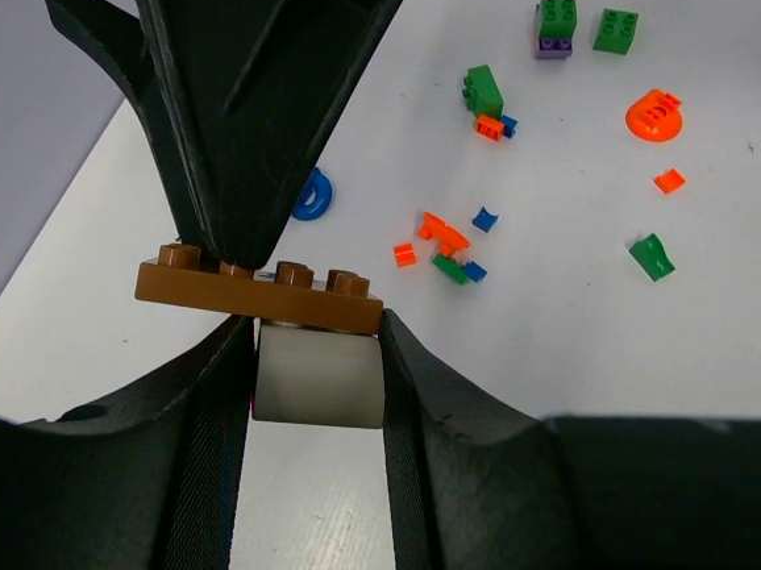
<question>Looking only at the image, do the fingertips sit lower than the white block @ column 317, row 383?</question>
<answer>No.</answer>
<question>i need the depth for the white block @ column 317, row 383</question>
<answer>As far as I can tell, the white block @ column 317, row 383 is 0.121 meters from the camera.</answer>
